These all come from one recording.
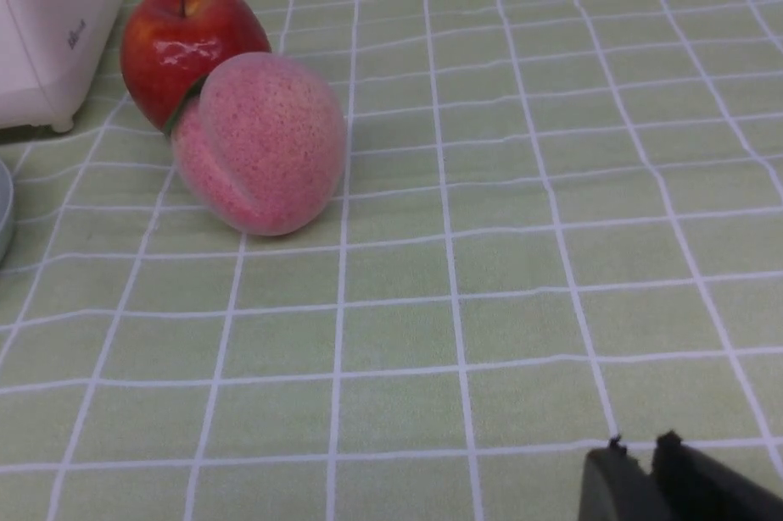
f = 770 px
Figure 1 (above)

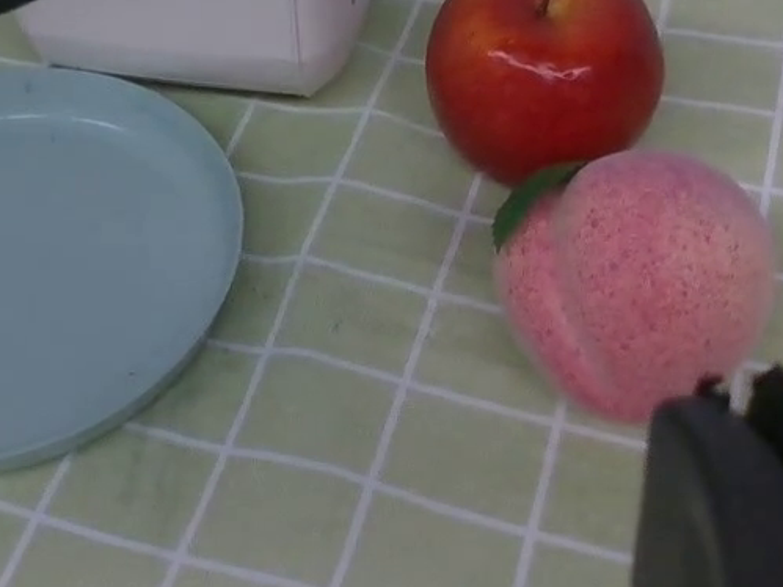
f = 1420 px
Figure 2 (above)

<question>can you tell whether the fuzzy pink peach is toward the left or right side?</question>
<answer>right</answer>
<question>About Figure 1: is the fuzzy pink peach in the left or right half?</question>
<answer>left</answer>
